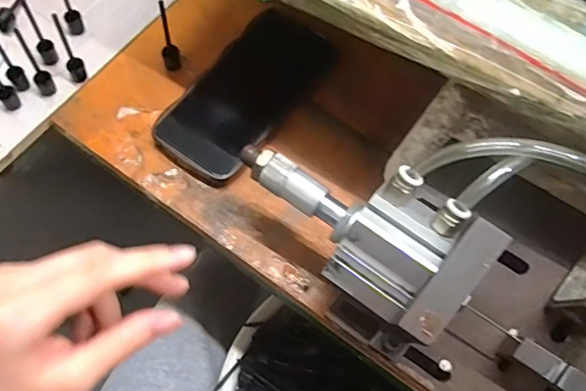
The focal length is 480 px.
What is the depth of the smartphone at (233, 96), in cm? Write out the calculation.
Opposite edges: (308, 25), (178, 165)
Physical span across the view ≈ 15.7 cm
Span in the image = √((308 - 178)² + (165 - 25)²) = 191 px
Distance = focal length · physical span / span in the image = 480 · 15.7 / 191 = 39.5 cm
